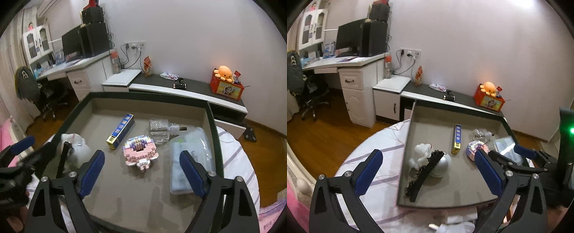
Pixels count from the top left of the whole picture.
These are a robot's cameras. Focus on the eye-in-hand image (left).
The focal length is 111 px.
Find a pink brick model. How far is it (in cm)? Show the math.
Pixel: (140, 152)
Edges: (125, 157), (156, 148)
Apparent size = √((156 - 125)² + (157 - 148)²) = 32 px
Physical size ≈ 5.1 cm
Depth = focal length × physical size / apparent size = 111 × 5.1 / 32 = 17.7 cm
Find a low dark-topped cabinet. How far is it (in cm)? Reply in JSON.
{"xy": [197, 88], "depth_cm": 92.0}
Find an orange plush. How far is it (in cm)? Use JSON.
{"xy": [225, 71], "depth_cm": 67.9}
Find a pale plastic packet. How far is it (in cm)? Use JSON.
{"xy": [200, 149], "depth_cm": 15.0}
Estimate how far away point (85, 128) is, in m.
0.243
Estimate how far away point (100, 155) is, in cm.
10.2
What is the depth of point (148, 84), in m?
0.997
